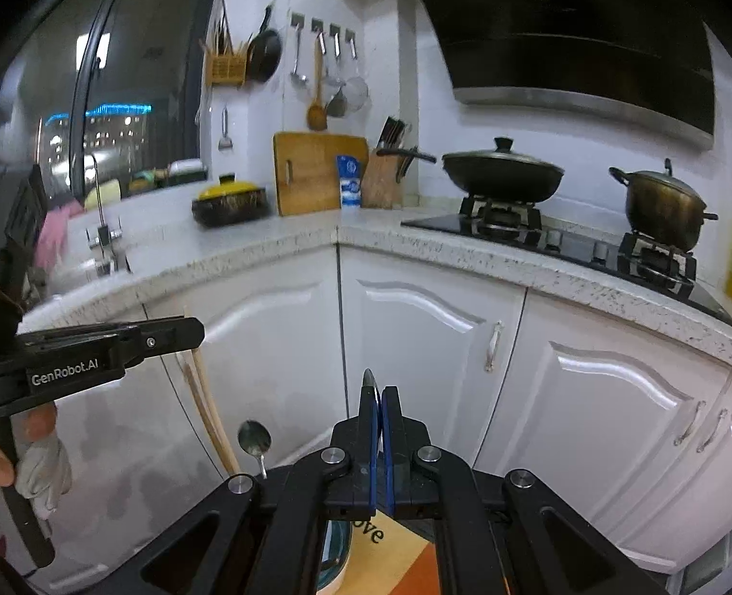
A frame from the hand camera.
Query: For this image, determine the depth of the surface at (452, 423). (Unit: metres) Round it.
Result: 0.64m.
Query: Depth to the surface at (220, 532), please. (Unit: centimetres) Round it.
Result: 4cm.
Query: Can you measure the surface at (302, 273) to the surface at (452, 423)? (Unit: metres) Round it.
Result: 0.50m.
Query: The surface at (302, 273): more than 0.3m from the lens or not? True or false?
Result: True.
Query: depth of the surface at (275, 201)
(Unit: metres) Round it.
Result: 0.93m.
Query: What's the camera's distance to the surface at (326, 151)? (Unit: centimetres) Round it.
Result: 92cm.
